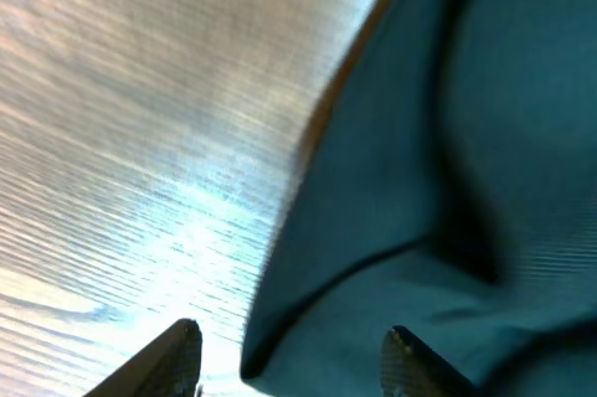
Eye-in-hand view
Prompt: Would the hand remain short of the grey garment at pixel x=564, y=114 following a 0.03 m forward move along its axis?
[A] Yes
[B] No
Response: [A]

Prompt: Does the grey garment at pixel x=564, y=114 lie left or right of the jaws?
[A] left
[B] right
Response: [B]

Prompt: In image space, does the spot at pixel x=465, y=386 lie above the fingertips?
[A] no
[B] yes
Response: [A]

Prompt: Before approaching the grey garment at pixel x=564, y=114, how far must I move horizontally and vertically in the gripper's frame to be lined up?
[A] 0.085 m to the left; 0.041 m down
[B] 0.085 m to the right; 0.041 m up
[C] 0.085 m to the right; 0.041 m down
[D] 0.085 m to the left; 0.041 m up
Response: [B]

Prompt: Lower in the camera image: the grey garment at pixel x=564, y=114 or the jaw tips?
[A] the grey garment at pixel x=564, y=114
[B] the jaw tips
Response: [B]

